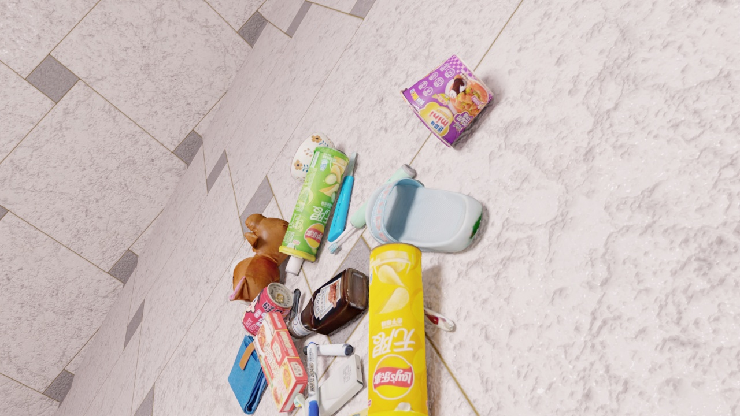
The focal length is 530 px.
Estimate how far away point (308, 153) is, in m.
1.07
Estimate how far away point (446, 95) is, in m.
0.72
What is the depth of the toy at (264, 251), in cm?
108.0
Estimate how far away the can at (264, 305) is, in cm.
100.2
